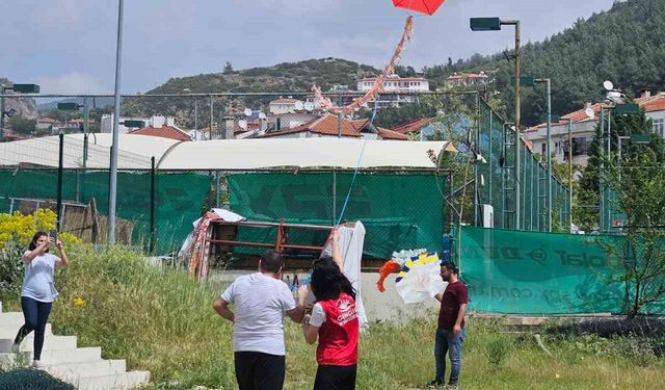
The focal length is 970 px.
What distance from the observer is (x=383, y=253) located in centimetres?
1862

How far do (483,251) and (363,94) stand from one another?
728 cm

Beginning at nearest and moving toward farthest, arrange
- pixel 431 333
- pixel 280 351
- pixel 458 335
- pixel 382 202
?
pixel 280 351 < pixel 458 335 < pixel 431 333 < pixel 382 202

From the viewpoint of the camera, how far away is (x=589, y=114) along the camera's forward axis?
136 ft

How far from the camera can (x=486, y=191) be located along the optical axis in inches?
836

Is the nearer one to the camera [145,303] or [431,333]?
[145,303]

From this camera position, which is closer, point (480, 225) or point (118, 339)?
point (118, 339)

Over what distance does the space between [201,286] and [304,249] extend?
3.64m

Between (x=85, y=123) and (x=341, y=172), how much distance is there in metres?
7.99

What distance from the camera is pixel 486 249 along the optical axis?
56.6 feet

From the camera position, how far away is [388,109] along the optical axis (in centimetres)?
3506

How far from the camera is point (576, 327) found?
15.7 meters

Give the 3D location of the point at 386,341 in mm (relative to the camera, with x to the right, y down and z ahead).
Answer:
(848, 2322, 15312)

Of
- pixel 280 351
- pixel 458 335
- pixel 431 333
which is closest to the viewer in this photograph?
pixel 280 351

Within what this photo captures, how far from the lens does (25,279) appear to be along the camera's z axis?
36.6 feet

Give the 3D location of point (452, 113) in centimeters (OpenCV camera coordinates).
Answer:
(360, -243, 2898)

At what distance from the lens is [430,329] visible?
16.2 meters

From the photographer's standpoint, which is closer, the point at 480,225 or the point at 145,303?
the point at 145,303

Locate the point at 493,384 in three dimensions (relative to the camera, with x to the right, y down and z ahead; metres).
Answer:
(1.96, 2.31, 11.79)

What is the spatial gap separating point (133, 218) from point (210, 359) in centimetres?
859

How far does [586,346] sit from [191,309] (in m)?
5.98

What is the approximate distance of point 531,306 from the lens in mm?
17078

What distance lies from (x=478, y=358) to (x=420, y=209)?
552 cm
